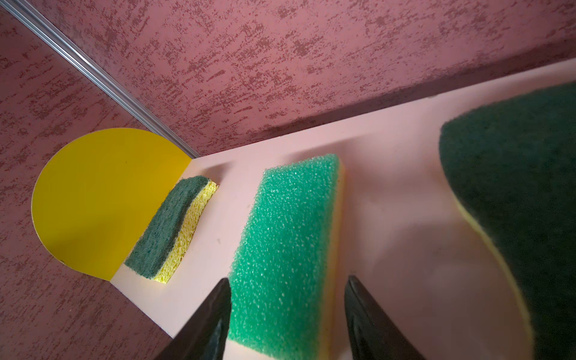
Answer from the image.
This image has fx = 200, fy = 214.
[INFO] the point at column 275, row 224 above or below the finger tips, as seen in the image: above
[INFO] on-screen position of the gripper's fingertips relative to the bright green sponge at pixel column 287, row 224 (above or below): below
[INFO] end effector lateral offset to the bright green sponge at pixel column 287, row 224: right by 0.3 cm
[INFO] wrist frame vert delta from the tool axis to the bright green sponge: up by 0.2 cm
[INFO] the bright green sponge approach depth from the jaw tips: 4.2 cm
